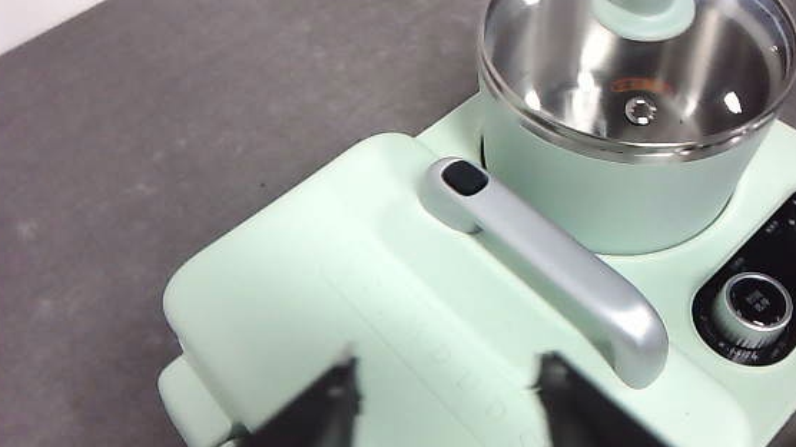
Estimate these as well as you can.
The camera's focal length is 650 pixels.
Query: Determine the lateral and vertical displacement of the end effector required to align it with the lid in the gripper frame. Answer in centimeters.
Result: right by 9.2, up by 3.4
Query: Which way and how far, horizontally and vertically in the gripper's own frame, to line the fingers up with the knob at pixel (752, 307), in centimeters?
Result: right by 14.6, down by 8.1
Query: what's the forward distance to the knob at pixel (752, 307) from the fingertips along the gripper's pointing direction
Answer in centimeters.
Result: 17.8
